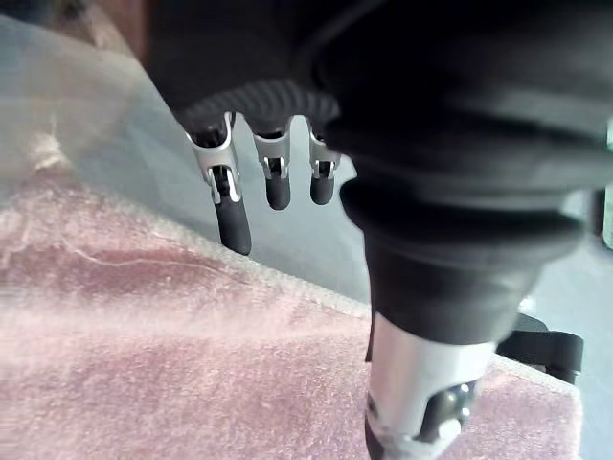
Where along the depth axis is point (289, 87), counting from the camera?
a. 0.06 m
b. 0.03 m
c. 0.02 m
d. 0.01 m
a
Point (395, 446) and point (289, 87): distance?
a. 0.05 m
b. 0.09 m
b
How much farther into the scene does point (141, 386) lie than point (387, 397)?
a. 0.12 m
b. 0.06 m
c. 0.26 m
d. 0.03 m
b
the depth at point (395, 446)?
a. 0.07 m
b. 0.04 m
a
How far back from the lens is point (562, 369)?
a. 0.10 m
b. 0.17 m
b
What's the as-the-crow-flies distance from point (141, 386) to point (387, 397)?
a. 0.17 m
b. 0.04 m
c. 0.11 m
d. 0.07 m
c
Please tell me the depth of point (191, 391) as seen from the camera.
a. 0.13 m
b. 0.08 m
a
